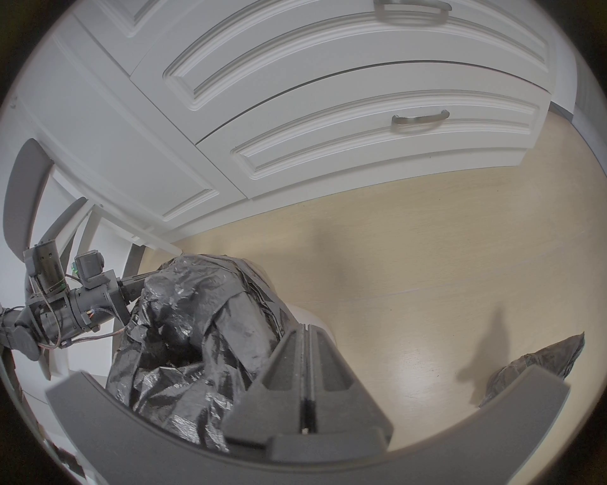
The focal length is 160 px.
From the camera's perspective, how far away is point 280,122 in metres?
0.230

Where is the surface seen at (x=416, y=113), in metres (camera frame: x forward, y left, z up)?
(0.195, -0.191, 0.217)

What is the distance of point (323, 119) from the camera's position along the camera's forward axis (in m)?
0.228

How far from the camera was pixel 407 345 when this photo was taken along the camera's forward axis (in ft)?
0.722

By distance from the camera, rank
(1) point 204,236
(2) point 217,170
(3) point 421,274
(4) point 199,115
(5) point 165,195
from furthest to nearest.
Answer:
(1) point 204,236 → (5) point 165,195 → (2) point 217,170 → (3) point 421,274 → (4) point 199,115

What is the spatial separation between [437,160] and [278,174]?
36.0 centimetres

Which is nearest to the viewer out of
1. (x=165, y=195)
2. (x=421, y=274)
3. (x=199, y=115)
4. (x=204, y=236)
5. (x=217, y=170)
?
(x=199, y=115)

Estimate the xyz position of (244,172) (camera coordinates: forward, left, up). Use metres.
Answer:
(0.323, 0.125, 0.151)

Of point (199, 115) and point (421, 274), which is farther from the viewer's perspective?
point (421, 274)

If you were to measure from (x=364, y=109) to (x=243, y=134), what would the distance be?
20.6 cm

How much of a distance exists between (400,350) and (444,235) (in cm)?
23.5

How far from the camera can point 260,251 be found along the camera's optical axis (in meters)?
0.416

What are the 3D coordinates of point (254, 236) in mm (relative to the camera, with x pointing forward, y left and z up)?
(447, 135, 17)

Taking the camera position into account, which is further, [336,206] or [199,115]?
[336,206]

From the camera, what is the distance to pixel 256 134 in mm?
247

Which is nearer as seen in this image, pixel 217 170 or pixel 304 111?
pixel 304 111

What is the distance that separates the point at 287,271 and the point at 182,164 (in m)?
0.335

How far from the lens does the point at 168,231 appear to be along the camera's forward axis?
0.545m

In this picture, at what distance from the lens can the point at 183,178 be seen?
12.56 inches

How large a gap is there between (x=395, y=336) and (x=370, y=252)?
16.4 cm

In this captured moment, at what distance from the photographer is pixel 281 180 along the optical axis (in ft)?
1.141

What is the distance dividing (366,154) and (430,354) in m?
0.381

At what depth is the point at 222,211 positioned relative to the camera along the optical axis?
456 millimetres
